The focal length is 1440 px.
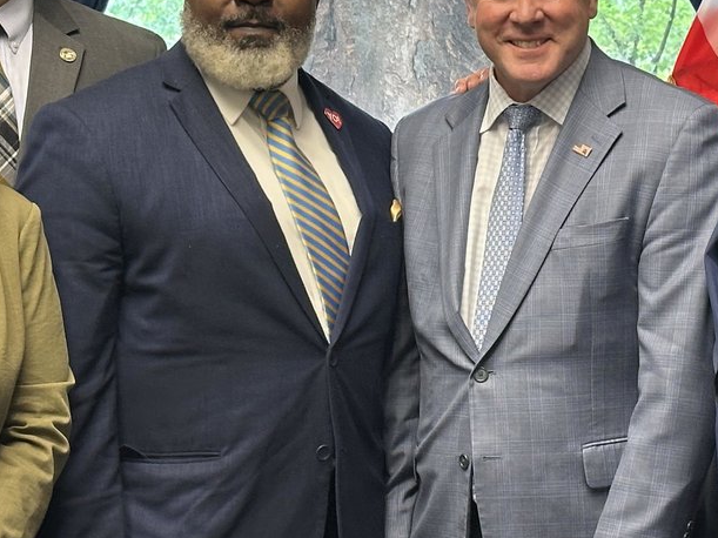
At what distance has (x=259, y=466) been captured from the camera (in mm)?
2391

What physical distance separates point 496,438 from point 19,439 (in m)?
0.75

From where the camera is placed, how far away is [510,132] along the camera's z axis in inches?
98.5

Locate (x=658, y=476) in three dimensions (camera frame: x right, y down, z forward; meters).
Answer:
(0.48, 0.33, 2.29)

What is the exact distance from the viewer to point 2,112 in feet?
9.07

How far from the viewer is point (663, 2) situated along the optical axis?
4.55 metres

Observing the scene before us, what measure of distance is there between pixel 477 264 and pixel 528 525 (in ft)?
1.46

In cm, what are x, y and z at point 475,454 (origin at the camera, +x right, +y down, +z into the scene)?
(19, 30, 237)

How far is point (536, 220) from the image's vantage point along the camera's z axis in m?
2.37

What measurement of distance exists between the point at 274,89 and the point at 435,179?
1.08 ft

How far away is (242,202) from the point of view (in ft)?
7.86

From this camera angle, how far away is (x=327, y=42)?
15.2 ft

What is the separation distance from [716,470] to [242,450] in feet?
2.64

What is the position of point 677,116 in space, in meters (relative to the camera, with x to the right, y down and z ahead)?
(0.54, -0.26, 2.39)

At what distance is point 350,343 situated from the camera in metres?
2.44

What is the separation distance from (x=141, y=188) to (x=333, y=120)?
44cm

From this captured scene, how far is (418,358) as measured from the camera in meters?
2.57

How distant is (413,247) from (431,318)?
0.15 metres
